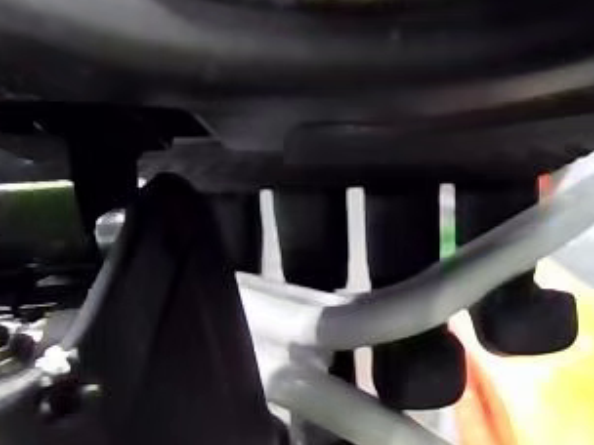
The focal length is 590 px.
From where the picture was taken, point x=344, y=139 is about 2.4 inches away.
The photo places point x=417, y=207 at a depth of 4.6 inches.
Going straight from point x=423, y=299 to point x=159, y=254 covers 2.3 inches.
